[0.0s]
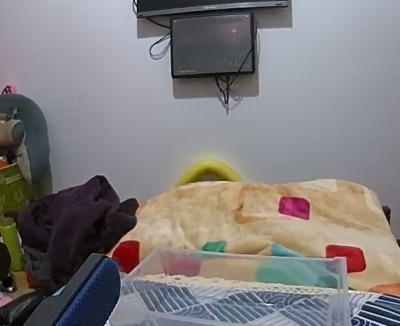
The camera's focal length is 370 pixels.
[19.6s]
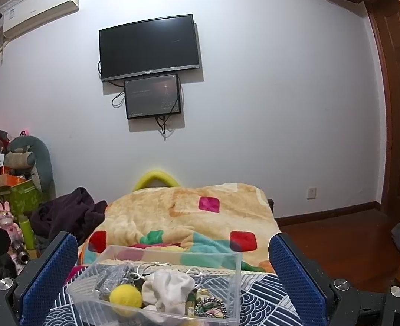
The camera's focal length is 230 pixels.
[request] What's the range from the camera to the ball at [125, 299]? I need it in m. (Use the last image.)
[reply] 0.26 m.
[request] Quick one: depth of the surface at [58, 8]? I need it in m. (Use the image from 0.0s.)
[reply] 1.77 m.
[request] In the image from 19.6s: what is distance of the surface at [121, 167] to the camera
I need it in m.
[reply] 1.68 m.
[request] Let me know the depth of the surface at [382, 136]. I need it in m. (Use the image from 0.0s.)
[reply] 1.61 m.
